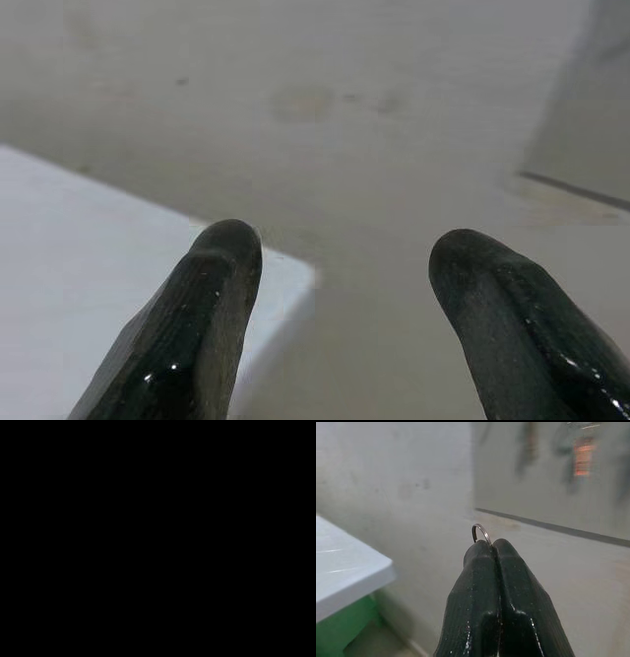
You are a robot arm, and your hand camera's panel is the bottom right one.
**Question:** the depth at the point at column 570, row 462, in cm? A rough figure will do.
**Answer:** 24 centimetres from the camera.

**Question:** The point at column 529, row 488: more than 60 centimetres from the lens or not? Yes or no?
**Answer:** no

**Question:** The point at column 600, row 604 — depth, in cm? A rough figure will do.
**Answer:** Estimated at 29 centimetres.

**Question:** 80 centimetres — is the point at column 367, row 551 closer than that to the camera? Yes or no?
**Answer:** yes

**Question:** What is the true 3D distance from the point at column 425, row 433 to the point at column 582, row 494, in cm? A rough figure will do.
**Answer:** I'd say 32 centimetres.

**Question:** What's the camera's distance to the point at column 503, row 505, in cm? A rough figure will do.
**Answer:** Looks like 34 centimetres.

